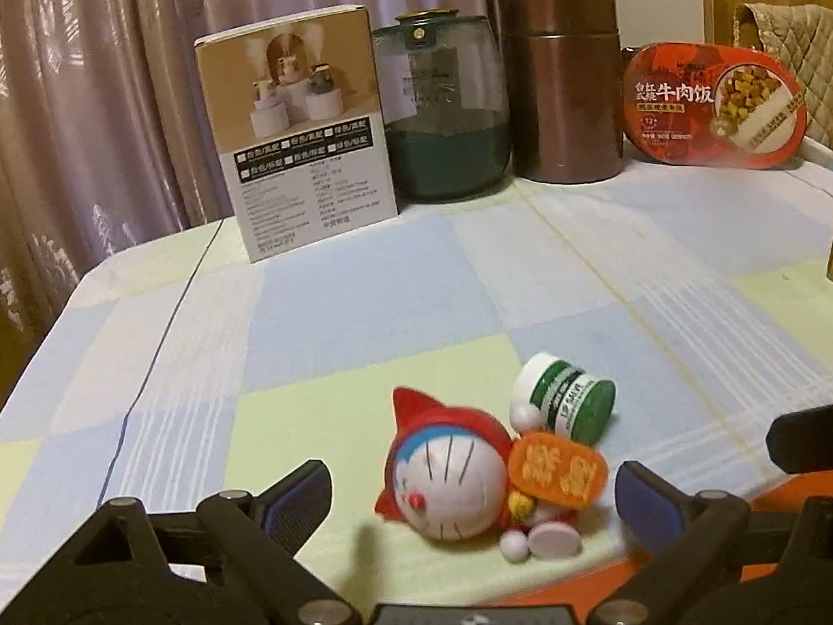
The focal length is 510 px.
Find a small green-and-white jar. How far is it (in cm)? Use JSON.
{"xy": [566, 398], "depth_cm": 18.7}
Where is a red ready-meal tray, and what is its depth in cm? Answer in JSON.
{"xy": [716, 108], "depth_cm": 43.5}
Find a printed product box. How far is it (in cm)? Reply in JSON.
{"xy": [304, 129], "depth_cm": 34.4}
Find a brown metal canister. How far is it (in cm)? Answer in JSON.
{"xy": [559, 81], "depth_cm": 39.6}
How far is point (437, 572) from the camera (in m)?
0.161
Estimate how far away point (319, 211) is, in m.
0.381
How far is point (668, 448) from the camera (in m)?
0.194
